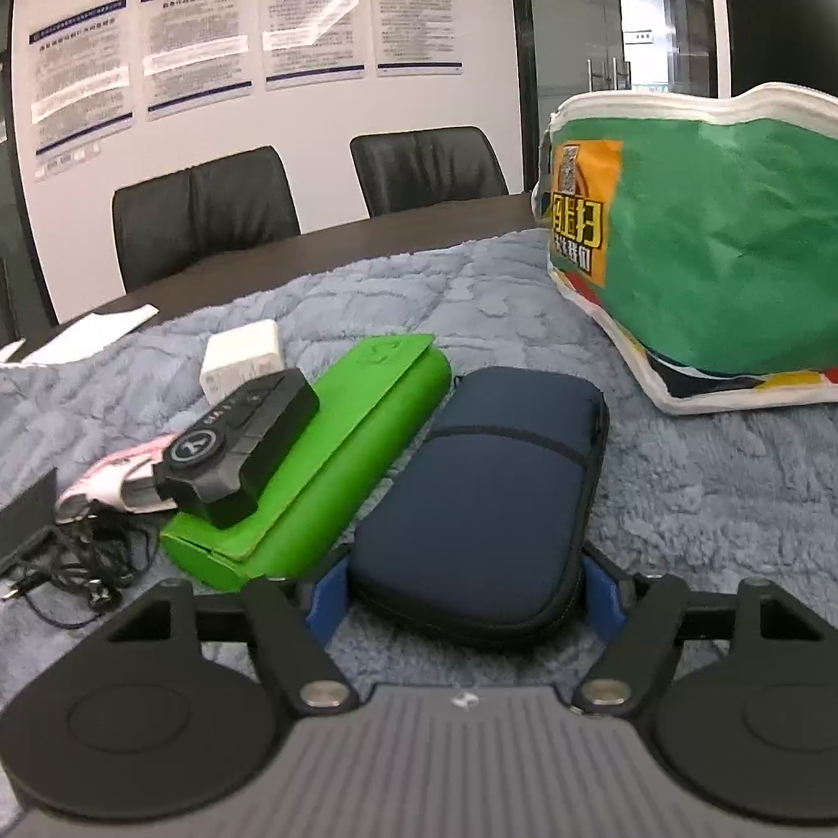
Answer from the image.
Moving the black wallet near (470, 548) only sideways to close the gap with the green pouch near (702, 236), does it go left or right?
Answer: Right.
Suppose the black wallet is dragged straight away from the green pouch. Which way does it move in the camera's view, right or left?
Answer: Left.
Which side edge of the image, left or right, would the black remote reach if pushed sideways along the longest route out?
Answer: Right.
If a hook dragged the black remote horizontally until it lined up with the picture's centre, would it move right or left?
Answer: Right.
